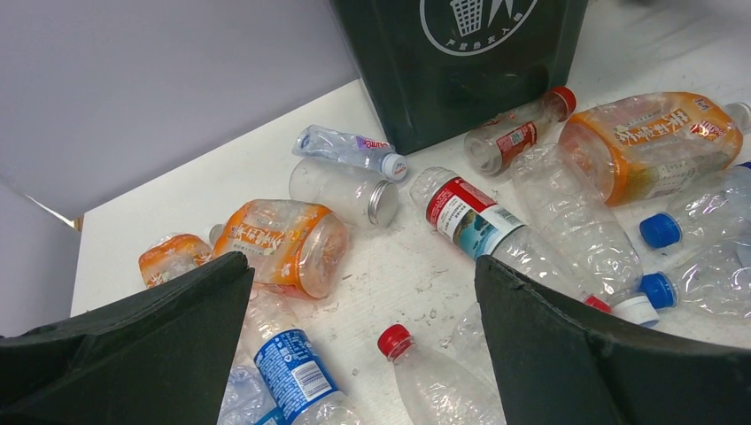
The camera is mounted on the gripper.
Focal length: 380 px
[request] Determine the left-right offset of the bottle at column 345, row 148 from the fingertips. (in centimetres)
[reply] 3.7 to the left
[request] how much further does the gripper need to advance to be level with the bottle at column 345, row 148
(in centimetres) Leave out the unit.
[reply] 33.3
